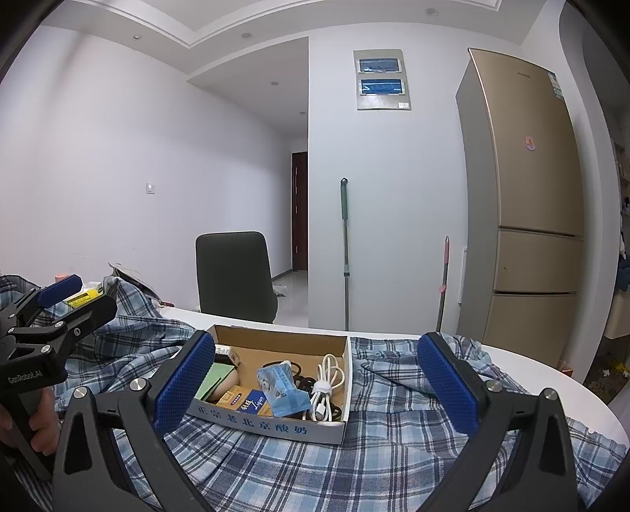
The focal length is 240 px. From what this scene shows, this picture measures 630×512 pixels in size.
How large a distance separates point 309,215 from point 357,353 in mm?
1159

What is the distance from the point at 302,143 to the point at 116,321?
4.377 metres

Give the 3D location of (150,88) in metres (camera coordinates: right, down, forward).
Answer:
(-1.352, -1.449, 1.257)

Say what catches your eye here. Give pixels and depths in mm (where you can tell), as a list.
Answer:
- plaid shirt (299, 464): 174 mm
- white table (531, 366)

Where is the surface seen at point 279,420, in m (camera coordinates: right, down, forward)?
(-0.033, 0.152, 0.197)

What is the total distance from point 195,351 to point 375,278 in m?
1.365

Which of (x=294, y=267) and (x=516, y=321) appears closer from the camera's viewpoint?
(x=516, y=321)

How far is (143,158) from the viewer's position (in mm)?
1427

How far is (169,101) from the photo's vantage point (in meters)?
1.505

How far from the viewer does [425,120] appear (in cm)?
113.2

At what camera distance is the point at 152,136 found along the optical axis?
1452 mm

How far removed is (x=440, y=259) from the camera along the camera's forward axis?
1251mm

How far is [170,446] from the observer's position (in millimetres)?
168

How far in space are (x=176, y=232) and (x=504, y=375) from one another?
2.292 metres

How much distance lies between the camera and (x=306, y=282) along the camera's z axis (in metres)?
3.825

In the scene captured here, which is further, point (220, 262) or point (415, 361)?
point (220, 262)

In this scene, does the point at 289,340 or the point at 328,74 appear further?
the point at 328,74

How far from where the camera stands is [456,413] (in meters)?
0.065
